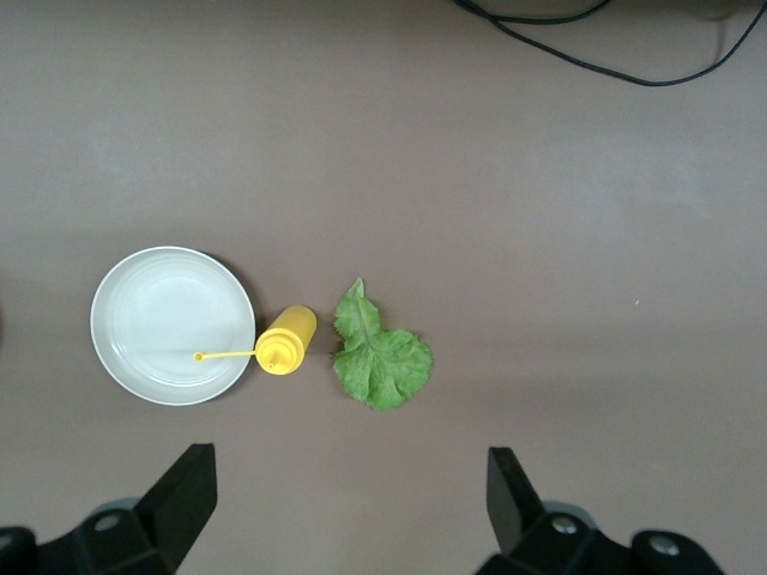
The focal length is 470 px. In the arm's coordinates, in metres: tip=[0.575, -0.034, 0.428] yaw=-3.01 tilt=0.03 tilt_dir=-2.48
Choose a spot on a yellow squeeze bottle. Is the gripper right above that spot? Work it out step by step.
Yellow squeeze bottle: pixel (281, 346)
Going straight down, the gripper lands at: (364, 304)
Offset right in the picture ≈ -0.079 m
Offset up in the picture ≈ -0.022 m
Picture right, in the arm's axes = (cos(yaw), sin(yaw)) = (cos(-3.01), sin(-3.01)) = (-0.991, -0.131)
Picture up, in the arm's axes = (-sin(yaw), cos(yaw)) = (0.131, -0.991)
Move = offset right × picture right + offset up × picture up = -0.079 × (-0.991, -0.131) + (-0.022) × (0.131, -0.991) = (0.075, 0.032) m
Target = tip + move = (0.575, -0.034) + (0.075, 0.032) = (0.650, -0.002) m
Distance to move = √(0.075² + 0.032²) = 0.082 m
Lined up (within 0.02 m)? 0.082 ≥ 0.02, so no
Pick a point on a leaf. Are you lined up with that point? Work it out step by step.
Leaf: pixel (381, 365)
Going straight down, the gripper lands at: (364, 304)
Offset right in the picture ≈ 0.021 m
Offset up in the picture ≈ -0.079 m
Picture right, in the arm's axes = (cos(yaw), sin(yaw)) = (cos(-3.01), sin(-3.01)) = (-0.991, -0.131)
Picture up, in the arm's axes = (-sin(yaw), cos(yaw)) = (0.131, -0.991)
Move = offset right × picture right + offset up × picture up = 0.021 × (-0.991, -0.131) + (-0.079) × (0.131, -0.991) = (-0.031, 0.076) m
Target = tip + move = (0.575, -0.034) + (-0.031, 0.076) = (0.544, 0.042) m
Distance to move = √((-0.031)² + 0.076²) = 0.082 m
Lined up (within 0.02 m)? 0.082 ≥ 0.02, so no
